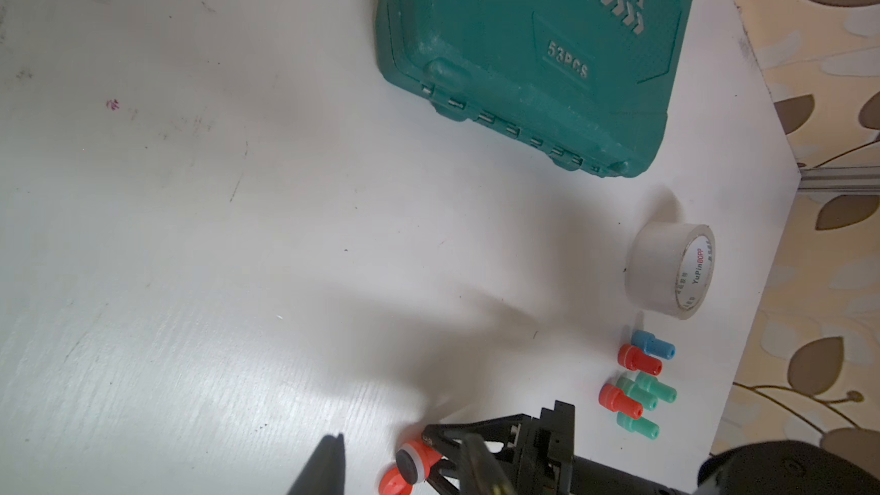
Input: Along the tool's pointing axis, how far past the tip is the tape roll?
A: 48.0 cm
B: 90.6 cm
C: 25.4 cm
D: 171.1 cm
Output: C: 25.4 cm
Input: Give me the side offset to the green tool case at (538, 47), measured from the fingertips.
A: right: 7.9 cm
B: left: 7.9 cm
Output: A: right: 7.9 cm
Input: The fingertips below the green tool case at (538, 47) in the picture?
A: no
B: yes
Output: B: yes
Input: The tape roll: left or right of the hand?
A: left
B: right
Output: B: right
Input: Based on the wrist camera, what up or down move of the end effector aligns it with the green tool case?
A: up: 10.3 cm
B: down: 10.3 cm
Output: A: up: 10.3 cm
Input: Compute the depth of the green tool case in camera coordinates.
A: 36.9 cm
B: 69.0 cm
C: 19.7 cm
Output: C: 19.7 cm
